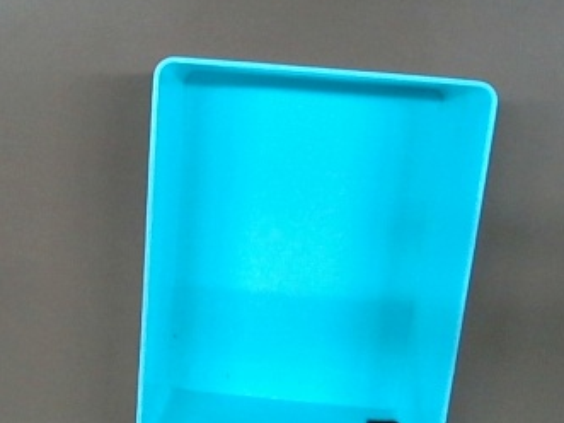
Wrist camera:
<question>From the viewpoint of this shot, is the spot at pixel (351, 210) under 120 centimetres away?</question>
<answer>Yes</answer>
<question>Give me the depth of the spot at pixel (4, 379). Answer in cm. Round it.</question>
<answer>Its depth is about 58 centimetres.</answer>
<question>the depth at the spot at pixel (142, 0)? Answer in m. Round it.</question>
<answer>Approximately 0.51 metres.</answer>
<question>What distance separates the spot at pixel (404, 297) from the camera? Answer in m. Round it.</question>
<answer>Close to 0.57 metres.</answer>
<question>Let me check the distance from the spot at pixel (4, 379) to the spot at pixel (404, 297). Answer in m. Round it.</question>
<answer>Close to 0.36 metres.</answer>
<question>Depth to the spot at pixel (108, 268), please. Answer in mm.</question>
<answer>Somewhere near 558 millimetres.</answer>
